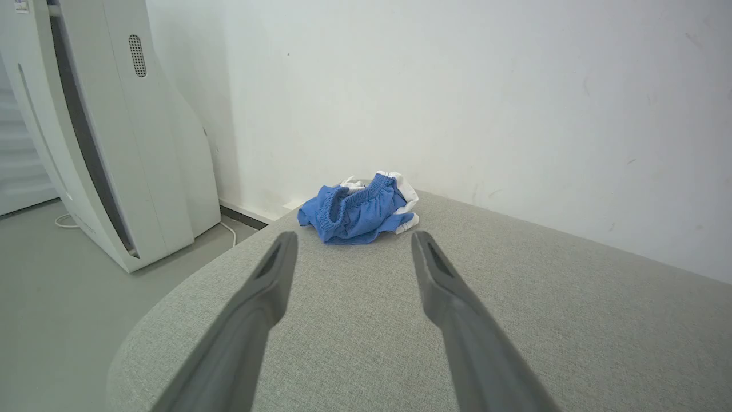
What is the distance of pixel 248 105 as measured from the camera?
2.776 feet

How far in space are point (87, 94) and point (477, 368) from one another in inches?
32.88

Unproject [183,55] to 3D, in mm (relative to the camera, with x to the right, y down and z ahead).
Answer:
(-591, -538, 886)

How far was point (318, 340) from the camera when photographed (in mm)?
251

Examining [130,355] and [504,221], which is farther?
[504,221]

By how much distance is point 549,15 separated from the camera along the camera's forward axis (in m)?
0.457

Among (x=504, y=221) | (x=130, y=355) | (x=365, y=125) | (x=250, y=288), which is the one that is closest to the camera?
(x=250, y=288)

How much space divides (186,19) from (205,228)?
0.675 metres

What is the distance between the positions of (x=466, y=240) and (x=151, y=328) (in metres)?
0.385

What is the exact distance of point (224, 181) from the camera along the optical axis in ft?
3.485

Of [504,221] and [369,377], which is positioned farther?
[504,221]

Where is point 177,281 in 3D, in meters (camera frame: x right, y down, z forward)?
(-0.553, 0.182, 0.817)

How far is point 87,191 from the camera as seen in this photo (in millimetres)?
640

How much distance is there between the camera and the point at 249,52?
0.765 meters

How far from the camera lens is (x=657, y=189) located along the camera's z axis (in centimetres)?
48.3

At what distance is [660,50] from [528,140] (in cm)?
23.1

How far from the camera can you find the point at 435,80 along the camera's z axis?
585 mm

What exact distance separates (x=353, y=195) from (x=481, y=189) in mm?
396

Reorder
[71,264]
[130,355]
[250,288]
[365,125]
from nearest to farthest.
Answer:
[250,288] < [130,355] < [365,125] < [71,264]

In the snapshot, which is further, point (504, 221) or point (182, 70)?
point (182, 70)

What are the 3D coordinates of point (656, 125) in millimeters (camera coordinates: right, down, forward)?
(498, -163, 449)

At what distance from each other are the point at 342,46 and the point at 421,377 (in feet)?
2.243

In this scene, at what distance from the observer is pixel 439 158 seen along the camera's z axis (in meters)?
0.650
